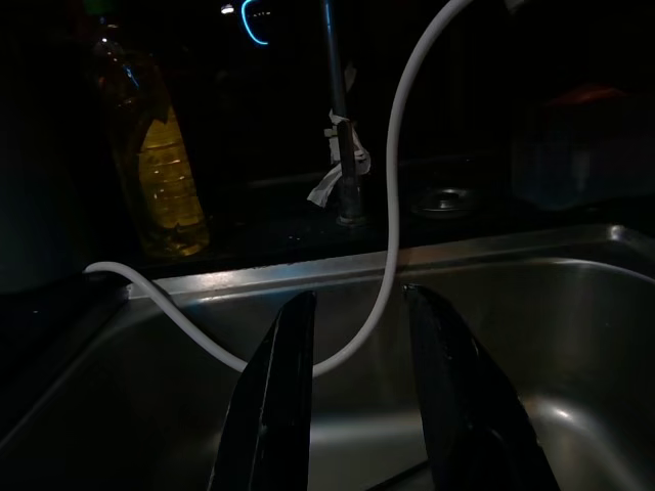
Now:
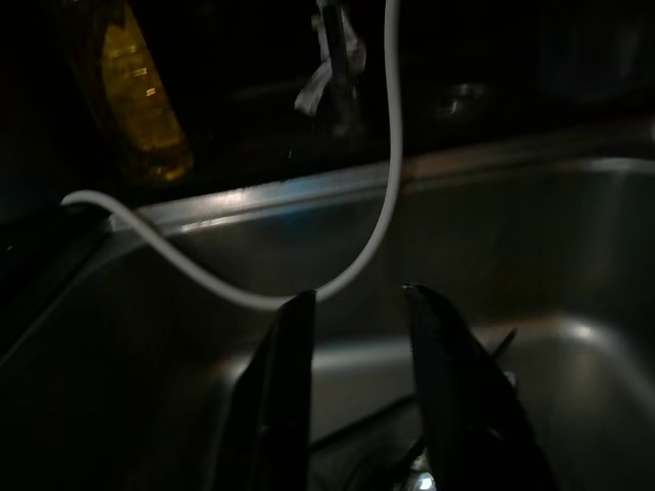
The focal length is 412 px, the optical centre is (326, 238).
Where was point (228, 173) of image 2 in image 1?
[241, 252]
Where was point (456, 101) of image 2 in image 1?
[444, 202]
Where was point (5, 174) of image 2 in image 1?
[40, 243]
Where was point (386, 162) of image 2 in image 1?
[384, 249]
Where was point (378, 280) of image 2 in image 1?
[373, 357]
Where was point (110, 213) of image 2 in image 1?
[129, 282]
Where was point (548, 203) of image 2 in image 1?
[524, 292]
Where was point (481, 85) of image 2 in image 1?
[464, 190]
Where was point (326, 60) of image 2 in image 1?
[337, 164]
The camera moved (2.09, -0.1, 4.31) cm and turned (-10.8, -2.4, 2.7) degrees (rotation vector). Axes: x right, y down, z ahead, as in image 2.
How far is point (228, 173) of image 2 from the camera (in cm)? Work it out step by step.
In image 1: (241, 252)
Lens distortion: small
Corrected for the turn = (241, 252) rotated by (10.8, 2.4, -2.7) degrees = (257, 178)
Parallax in x = 257 - 228 = 29 px
Pixels from centre = 257 - 326 = -69 px
Depth = (focal length * move right - pixels from centre * move ahead) / parallax = (412 * 2.09 - (-69) * 4.31) / 29 = (861.08 - (-297.39)) / 29 = 1158.47 / 29 = 39.9 cm
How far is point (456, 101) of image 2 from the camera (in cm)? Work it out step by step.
In image 1: (444, 202)
Lens distortion: small
Corrected for the turn = (444, 202) rotated by (10.8, 2.4, -2.7) degrees = (464, 114)
Parallax in y = 114 - 101 = 13 px
Pixels from centre = 114 - 238 = -124 px
Depth = (focal length * move down - pixels from centre * move ahead) / parallax = (412 * (-0.1) - (-124) * 4.31) / 13 = (-41.2 - (-534.44)) / 13 = 493.24 / 13 = 37.9 cm
